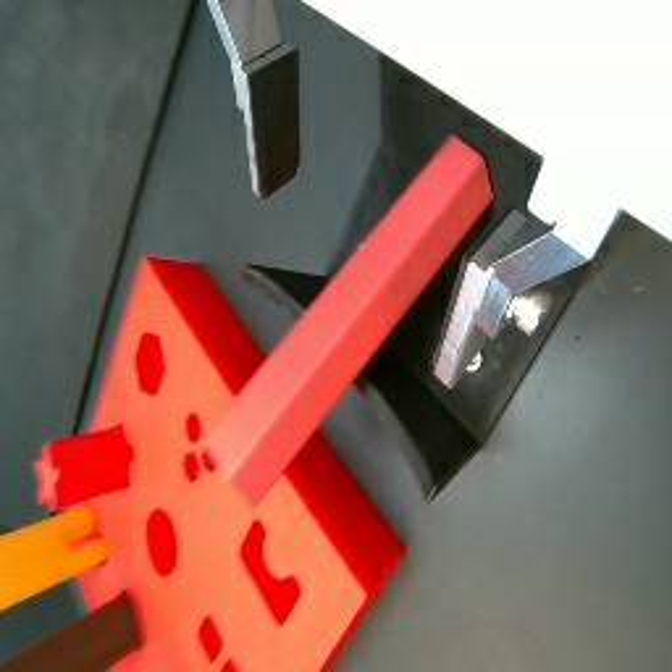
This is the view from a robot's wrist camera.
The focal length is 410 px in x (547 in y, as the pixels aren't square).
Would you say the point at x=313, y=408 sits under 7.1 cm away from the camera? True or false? False.
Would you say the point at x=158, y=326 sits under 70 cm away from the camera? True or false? True.
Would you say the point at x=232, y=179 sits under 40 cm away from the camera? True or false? True.
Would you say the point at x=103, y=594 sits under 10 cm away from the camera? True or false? False.
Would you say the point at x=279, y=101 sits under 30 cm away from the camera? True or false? True.
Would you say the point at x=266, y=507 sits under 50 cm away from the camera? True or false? True.
